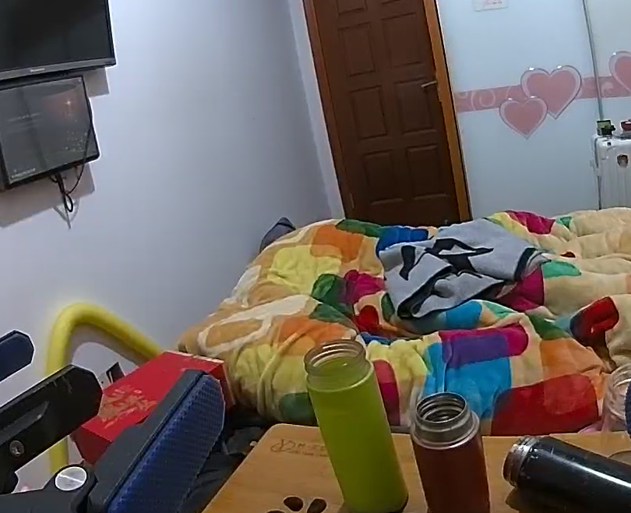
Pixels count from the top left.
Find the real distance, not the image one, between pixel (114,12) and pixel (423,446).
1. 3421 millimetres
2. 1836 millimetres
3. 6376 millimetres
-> 2
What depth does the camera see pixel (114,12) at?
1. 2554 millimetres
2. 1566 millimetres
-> 2
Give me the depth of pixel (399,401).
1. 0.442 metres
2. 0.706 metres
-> 2
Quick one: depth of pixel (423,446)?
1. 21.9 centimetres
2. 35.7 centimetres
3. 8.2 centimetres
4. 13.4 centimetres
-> 2
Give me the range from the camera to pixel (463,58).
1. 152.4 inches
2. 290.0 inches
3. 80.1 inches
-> 3
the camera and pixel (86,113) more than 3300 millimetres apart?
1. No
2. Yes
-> 1
